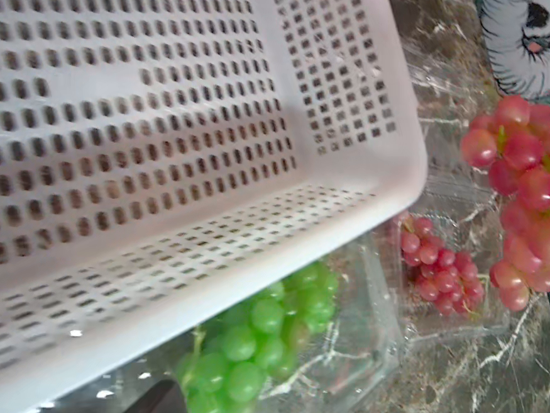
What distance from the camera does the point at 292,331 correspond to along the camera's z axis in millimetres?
291

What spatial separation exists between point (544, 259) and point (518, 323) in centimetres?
41.3

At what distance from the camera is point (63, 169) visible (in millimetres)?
289

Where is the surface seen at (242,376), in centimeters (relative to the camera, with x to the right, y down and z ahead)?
(-1.4, 8.7, 25.7)

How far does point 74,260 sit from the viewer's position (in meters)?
0.283

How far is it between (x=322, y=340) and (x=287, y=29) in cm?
24.7

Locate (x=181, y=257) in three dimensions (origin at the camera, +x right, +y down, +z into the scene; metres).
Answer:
(-0.047, 0.025, 0.258)

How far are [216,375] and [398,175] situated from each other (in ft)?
0.543

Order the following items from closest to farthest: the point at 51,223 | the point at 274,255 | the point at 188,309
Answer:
the point at 188,309, the point at 274,255, the point at 51,223

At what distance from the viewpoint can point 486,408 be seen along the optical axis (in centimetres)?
46.7

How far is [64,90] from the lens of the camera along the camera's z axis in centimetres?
29.1

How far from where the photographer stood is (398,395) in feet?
1.327

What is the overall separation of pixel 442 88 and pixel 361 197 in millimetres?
287

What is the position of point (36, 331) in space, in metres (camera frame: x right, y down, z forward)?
(-0.093, 0.046, 0.212)

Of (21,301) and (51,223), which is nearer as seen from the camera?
(21,301)

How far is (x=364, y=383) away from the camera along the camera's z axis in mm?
384

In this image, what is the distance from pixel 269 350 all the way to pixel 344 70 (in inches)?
7.90

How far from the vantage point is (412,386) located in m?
0.413

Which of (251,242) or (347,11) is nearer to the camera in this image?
(251,242)

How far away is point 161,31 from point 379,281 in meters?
0.271

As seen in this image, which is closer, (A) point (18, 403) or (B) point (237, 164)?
(A) point (18, 403)

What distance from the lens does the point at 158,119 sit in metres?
0.319

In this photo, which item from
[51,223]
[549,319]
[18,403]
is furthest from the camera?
[549,319]
